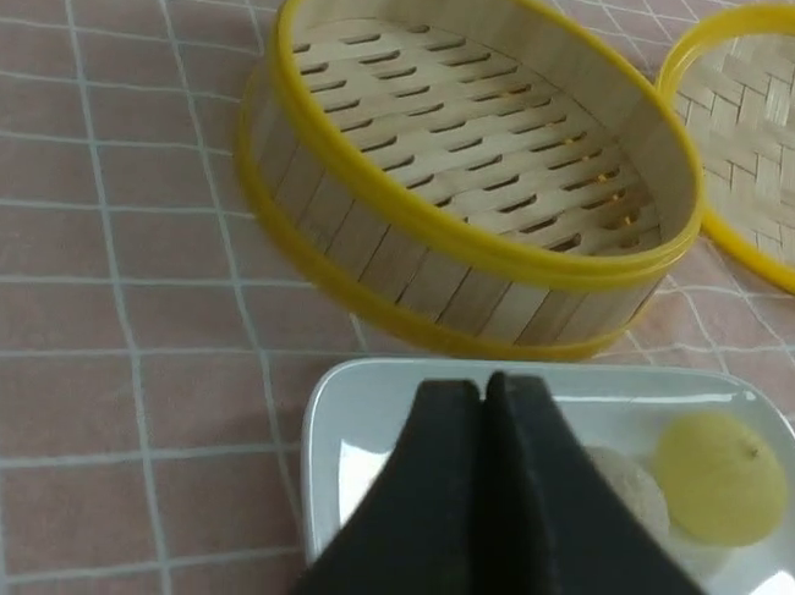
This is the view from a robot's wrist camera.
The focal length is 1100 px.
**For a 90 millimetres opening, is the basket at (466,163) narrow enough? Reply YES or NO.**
NO.

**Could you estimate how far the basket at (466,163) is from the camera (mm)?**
535 millimetres.

